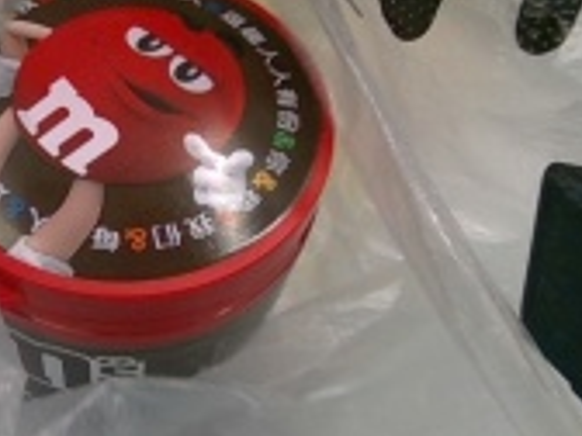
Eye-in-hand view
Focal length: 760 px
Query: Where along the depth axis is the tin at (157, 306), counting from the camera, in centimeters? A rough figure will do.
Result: 10 centimeters
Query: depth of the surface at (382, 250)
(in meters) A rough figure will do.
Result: 0.19 meters
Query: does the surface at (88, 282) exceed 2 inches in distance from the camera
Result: Yes
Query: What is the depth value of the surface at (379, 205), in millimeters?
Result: 198 millimeters
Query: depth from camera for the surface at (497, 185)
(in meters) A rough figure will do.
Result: 0.21 meters
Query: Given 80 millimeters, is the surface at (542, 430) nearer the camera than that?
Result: No
